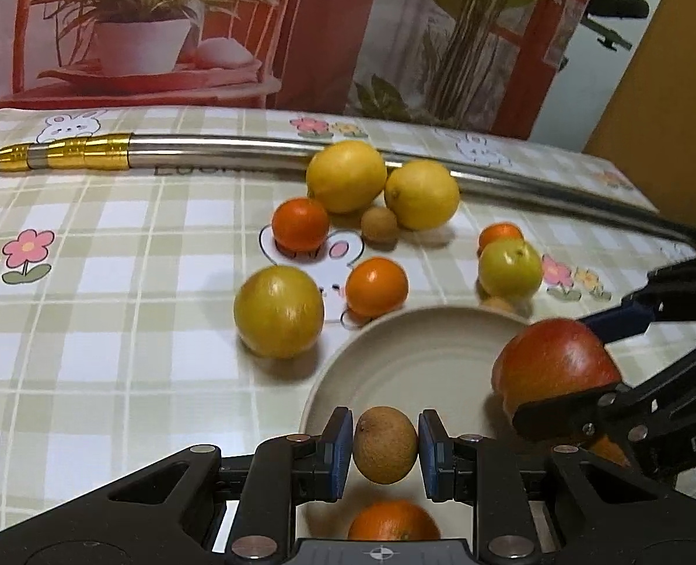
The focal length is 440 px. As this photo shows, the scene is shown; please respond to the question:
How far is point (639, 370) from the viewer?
0.28m

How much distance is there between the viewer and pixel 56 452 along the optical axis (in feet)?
0.54

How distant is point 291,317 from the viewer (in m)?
0.21

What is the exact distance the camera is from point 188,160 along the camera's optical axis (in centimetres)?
32.9

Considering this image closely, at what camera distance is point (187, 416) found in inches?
7.71

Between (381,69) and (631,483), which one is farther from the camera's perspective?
(381,69)

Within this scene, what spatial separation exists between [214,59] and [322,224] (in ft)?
1.44

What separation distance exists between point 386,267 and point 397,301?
21 mm

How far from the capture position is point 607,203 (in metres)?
0.43

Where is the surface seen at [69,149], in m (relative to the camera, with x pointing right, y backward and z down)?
(-0.233, -0.299, -0.114)

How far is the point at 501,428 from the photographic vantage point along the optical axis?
0.22m

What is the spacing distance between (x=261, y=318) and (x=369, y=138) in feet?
0.99

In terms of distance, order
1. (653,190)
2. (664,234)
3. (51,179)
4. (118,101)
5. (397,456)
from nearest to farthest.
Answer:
(397,456)
(51,179)
(664,234)
(118,101)
(653,190)

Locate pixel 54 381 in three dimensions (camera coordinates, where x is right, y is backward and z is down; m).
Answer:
(-0.156, -0.188, 0.048)

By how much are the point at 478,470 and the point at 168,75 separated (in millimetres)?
649

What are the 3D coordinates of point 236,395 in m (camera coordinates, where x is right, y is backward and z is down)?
(-0.057, -0.210, 0.056)

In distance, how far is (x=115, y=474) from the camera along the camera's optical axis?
0.17 meters

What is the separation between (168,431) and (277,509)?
0.14m

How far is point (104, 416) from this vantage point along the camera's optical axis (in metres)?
0.18

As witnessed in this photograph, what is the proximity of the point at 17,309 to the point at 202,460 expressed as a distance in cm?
20.6

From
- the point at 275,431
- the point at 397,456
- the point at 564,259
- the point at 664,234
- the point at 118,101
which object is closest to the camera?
the point at 397,456

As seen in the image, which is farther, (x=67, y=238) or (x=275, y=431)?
(x=67, y=238)

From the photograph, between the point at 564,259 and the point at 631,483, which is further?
the point at 564,259
